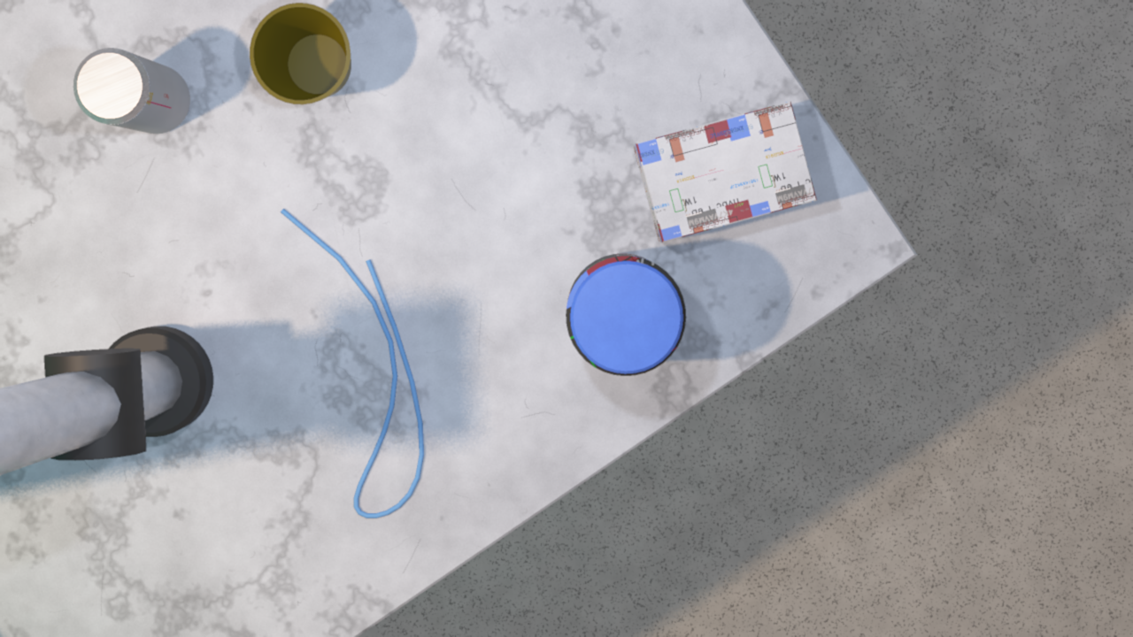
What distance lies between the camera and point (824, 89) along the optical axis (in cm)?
222.6

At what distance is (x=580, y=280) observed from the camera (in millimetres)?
1213

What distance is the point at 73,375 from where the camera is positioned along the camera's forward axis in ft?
3.620

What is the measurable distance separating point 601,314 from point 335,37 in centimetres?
30.6

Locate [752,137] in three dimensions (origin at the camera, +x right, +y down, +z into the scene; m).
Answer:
(0.136, -0.132, 1.255)

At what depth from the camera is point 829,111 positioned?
7.307ft

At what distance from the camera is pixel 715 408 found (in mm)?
2250

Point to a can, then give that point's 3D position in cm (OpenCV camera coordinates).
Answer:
(131, 91), at (-30.1, -15.7, 119.2)

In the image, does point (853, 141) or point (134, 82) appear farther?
point (853, 141)

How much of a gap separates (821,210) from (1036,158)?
99.9 centimetres

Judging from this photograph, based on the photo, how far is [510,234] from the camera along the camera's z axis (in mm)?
1329

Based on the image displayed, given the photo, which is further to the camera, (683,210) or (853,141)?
(853,141)

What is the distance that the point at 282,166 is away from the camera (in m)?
1.327

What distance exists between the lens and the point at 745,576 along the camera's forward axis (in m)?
2.261

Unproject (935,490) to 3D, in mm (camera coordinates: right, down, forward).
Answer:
(482, 225, 2253)

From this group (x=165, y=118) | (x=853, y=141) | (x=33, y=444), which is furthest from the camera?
(x=853, y=141)

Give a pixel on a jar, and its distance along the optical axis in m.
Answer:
[625, 314], 1.196 m

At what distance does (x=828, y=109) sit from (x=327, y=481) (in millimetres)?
1104

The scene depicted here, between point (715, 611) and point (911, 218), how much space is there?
0.575m
